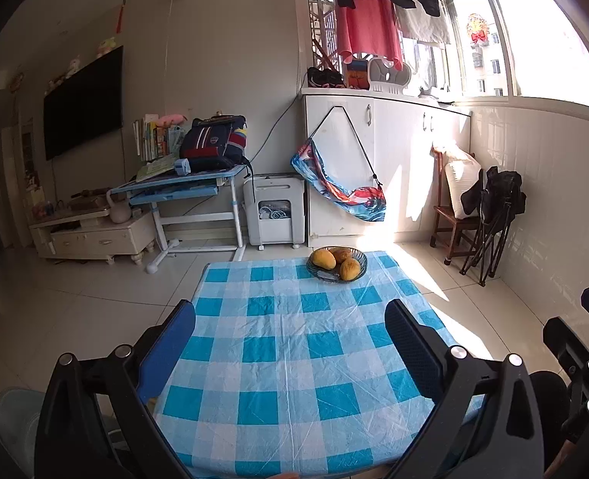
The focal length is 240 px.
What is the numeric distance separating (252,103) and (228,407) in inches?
62.34

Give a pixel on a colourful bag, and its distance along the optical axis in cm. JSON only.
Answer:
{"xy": [340, 186], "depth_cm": 136.2}

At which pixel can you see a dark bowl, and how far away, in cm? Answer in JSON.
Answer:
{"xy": [336, 263], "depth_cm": 58.9}

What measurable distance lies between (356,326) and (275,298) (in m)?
0.18

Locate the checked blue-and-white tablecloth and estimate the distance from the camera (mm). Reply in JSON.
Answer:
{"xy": [290, 370], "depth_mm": 329}

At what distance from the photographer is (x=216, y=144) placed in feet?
3.46

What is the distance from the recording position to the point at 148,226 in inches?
58.16

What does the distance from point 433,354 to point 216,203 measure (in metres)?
1.69

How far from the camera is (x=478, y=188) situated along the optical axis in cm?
95.2

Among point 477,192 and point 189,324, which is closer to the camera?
point 189,324

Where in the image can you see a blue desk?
(175, 184)

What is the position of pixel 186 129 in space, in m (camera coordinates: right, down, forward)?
(-0.737, -0.752, 1.384)

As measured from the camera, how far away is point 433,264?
132.4cm

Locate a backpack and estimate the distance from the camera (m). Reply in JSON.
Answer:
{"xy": [213, 144], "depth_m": 1.053}

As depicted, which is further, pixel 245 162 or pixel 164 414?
pixel 245 162

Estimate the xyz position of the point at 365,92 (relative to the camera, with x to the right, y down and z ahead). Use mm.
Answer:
(417, -844, 1135)

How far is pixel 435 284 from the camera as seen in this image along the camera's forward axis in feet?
3.76

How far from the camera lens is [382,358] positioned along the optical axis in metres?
0.33

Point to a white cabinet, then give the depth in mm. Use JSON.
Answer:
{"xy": [371, 155], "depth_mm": 1298}

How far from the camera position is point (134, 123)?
3.792 feet

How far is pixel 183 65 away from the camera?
116.9cm

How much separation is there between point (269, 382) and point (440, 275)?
1.27 m

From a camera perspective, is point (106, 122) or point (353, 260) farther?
point (106, 122)
